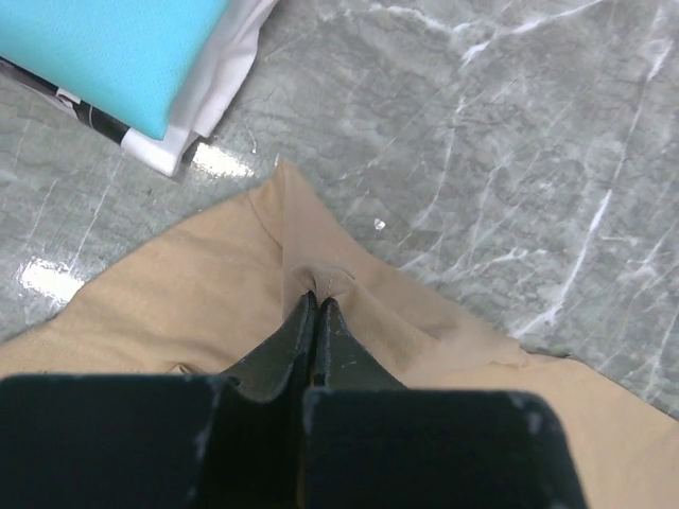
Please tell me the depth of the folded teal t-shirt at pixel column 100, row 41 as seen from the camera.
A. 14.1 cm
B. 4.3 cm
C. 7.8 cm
A
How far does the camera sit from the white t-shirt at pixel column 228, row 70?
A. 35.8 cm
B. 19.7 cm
B
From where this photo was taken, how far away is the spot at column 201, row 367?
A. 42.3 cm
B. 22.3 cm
B
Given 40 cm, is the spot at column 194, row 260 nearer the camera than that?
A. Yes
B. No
A
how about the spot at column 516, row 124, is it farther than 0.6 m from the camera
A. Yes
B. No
B
